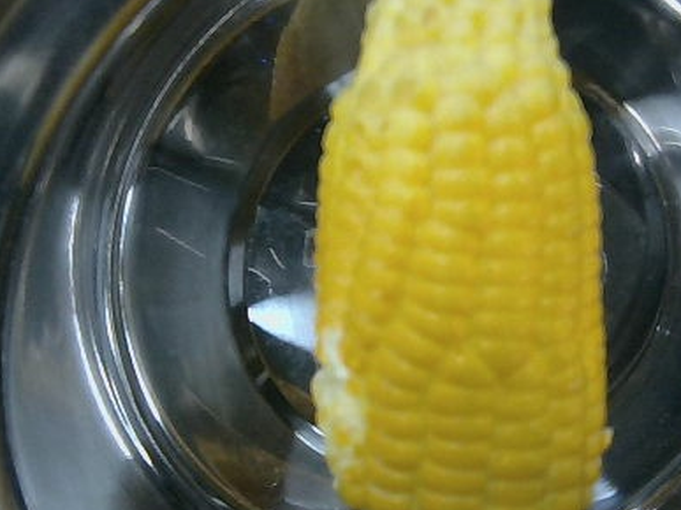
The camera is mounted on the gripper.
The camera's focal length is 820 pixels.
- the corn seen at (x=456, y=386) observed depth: 0.107 meters
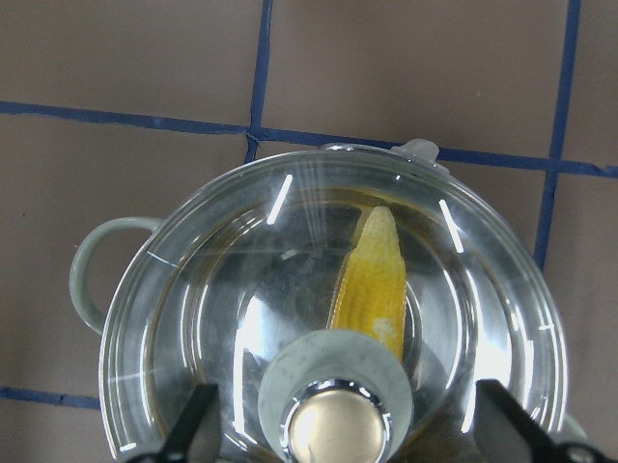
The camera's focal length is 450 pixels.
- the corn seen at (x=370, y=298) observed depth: 0.277 meters
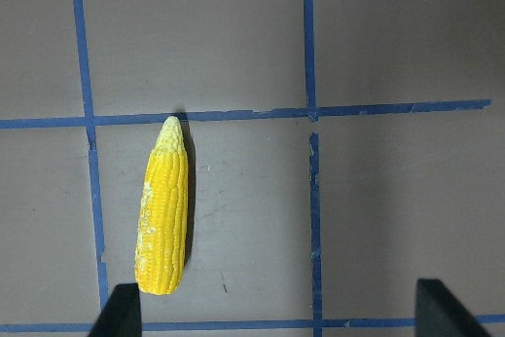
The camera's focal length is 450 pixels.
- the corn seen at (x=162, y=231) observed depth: 0.452 meters
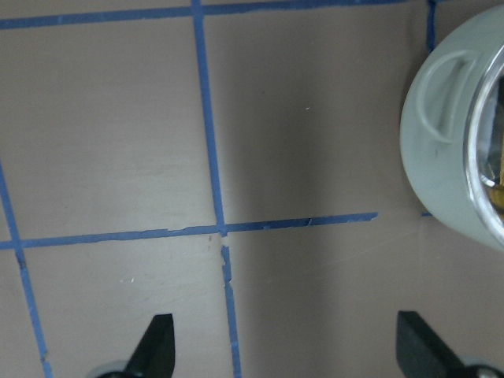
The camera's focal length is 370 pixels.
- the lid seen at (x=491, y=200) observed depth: 0.299 meters
